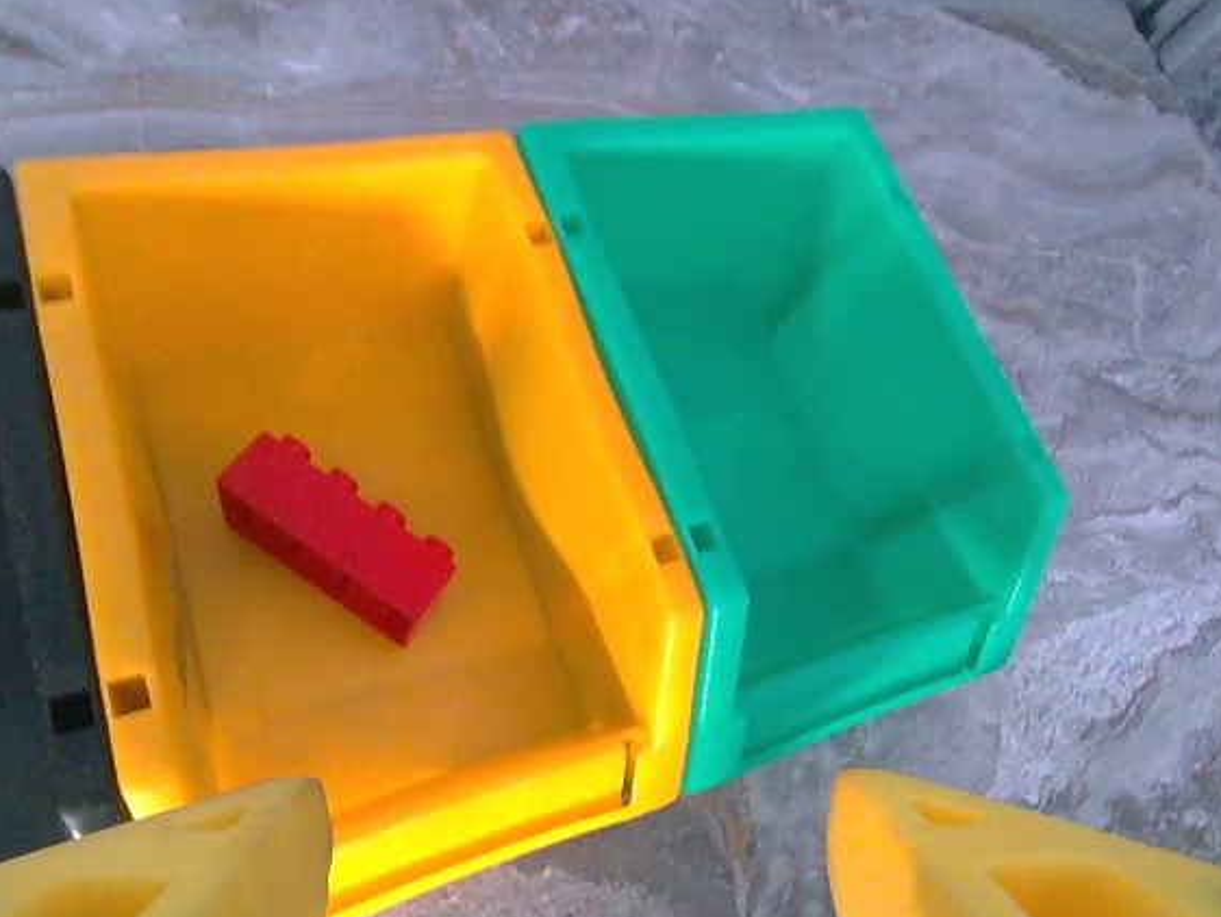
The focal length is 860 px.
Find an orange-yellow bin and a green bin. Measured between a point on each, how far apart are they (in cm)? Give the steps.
Orange-yellow bin: at (118, 283), depth ≈ 21.4 cm
Green bin: at (791, 392), depth ≈ 31.8 cm
Difference in the image plane ≈ 19.8 cm
Depth difference = 31.8 - 21.4 = 10.4 cm
Straight-line distance = √(difference in the image plane² + depth difference²) = √(19.8² + 10.4²) = 22.4 cm
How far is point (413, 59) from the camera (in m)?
0.33
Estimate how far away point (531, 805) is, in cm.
20.7
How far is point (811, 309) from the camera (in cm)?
30.0
